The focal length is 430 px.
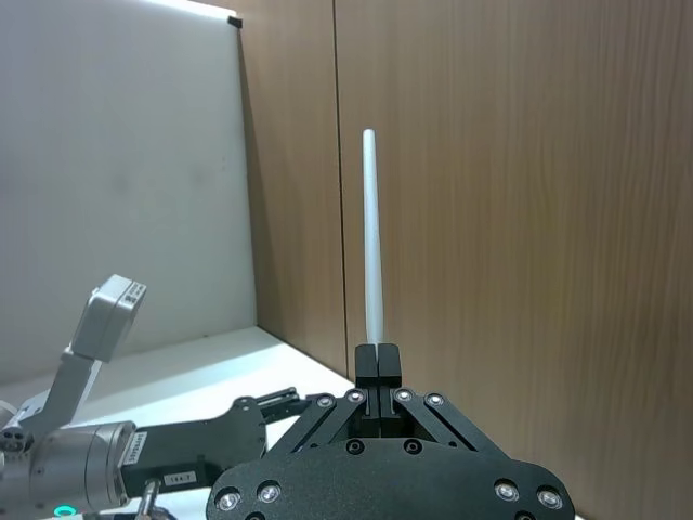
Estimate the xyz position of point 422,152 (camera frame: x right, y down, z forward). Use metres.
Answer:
(0.089, -0.129, 0.510)

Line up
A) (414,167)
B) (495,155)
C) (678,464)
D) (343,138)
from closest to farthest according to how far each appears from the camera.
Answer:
(678,464), (495,155), (414,167), (343,138)

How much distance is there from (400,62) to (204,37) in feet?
1.739

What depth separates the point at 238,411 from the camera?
328 mm

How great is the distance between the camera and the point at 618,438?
368 mm

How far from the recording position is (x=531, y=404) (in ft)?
1.429

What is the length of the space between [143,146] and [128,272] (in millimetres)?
247

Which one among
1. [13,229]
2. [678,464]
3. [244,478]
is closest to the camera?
[244,478]

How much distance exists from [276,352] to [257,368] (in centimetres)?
7.3

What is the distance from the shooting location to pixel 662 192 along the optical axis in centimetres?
31.9

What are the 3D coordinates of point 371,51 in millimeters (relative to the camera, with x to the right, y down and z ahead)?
(31, -276, 560)

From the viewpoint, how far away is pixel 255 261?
1001 millimetres

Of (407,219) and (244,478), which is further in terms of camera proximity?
(407,219)

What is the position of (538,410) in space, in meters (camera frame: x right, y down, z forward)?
(0.193, 0.153, 0.429)

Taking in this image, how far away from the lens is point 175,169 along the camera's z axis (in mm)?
864

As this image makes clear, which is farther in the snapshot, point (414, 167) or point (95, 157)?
point (95, 157)

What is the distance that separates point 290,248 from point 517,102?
0.528m

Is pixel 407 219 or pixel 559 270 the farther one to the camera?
pixel 407 219

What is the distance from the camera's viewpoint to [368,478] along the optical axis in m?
0.102

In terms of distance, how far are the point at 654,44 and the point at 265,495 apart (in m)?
0.389

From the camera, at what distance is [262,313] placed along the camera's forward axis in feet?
3.310

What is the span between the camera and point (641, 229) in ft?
1.091

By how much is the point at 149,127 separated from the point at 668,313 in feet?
2.805
